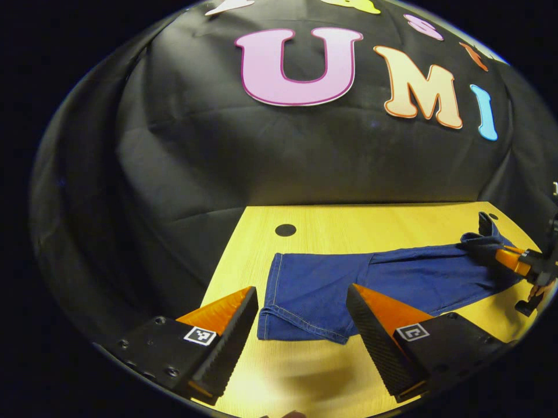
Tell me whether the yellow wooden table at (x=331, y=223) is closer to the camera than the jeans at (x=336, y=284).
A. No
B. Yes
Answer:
A
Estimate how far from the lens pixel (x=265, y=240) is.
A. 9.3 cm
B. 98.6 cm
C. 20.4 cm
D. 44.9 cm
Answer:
D
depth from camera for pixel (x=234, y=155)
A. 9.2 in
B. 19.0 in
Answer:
B
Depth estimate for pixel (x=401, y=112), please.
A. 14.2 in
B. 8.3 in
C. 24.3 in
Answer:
A
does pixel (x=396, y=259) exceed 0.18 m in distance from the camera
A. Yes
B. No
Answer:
A
